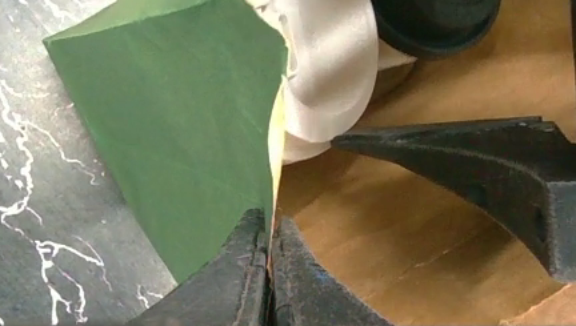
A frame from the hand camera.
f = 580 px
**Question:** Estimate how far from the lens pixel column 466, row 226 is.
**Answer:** I'd say 20.7 cm.

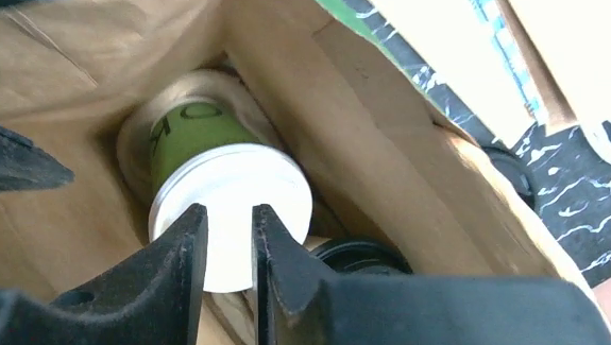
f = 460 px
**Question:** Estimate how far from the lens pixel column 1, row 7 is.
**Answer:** I'd say 10.6 cm.

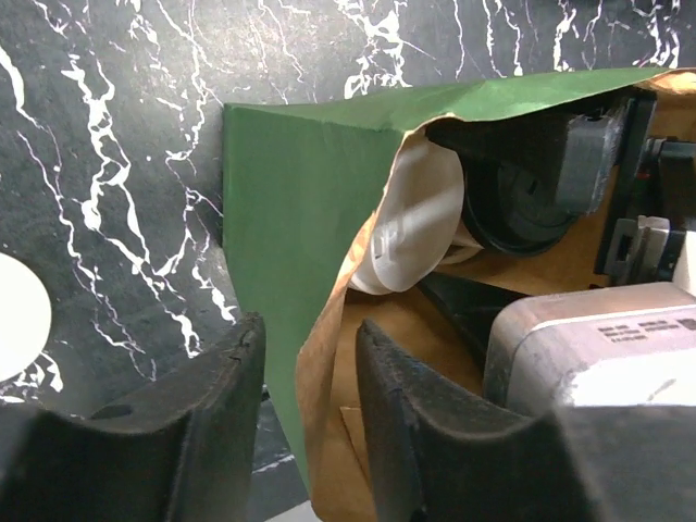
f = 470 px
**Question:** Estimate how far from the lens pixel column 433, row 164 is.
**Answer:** I'd say 22.3 cm.

